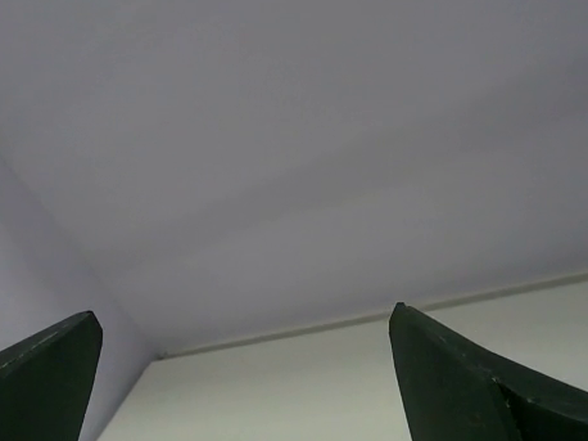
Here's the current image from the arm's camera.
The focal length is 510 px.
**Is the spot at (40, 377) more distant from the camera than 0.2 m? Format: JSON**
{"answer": false}

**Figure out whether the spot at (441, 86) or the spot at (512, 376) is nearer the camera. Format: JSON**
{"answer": "spot at (512, 376)"}

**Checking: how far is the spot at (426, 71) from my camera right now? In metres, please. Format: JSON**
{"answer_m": 0.676}

